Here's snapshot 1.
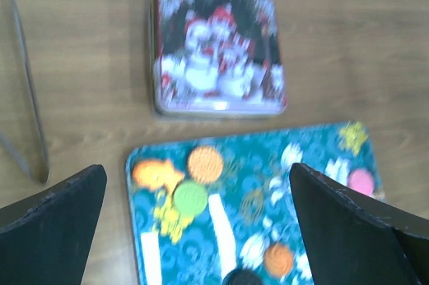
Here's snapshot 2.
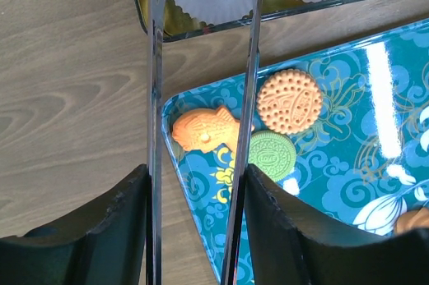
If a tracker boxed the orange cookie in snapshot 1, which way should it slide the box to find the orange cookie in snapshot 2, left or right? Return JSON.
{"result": "right"}
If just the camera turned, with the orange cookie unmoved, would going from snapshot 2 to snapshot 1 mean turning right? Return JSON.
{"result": "yes"}
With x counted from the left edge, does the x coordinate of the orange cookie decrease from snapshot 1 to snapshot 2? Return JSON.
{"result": "no"}
